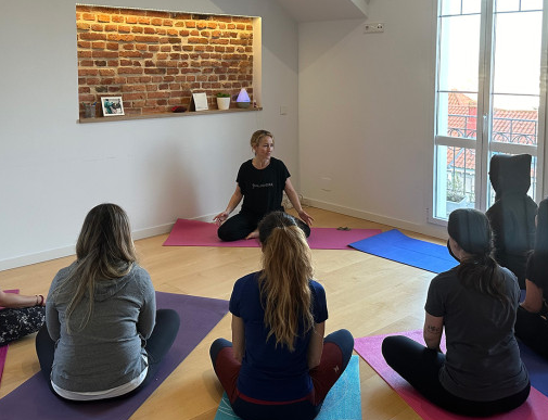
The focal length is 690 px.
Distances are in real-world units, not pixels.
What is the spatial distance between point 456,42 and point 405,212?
5.19ft

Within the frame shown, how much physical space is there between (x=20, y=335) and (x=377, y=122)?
3820 mm

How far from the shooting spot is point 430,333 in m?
2.95

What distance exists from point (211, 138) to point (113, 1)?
5.07ft

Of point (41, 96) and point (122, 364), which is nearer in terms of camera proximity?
point (122, 364)

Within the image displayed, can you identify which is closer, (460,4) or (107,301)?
(107,301)

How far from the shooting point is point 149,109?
613 cm

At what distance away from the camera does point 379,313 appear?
421 centimetres

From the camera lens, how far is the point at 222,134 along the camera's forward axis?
21.3ft

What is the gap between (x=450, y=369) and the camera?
292 cm

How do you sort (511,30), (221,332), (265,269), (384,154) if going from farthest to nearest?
(384,154)
(511,30)
(221,332)
(265,269)

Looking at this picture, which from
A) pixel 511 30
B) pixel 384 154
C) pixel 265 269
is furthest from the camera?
pixel 384 154

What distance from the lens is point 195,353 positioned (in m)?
3.67

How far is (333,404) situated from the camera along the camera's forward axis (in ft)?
10.1

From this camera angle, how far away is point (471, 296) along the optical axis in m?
2.79

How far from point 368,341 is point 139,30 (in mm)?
3570

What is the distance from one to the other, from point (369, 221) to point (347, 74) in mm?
1434

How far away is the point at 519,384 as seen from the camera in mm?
2905

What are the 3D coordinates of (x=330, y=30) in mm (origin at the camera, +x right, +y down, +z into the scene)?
(550, -1744, 6651)

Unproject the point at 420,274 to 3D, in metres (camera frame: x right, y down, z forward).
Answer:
(1.06, 0.46, 4.97)

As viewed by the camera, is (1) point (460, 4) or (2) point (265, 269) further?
(1) point (460, 4)

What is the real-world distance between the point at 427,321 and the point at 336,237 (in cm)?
305

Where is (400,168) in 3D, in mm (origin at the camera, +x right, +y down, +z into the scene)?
(1159, -377, 6262)
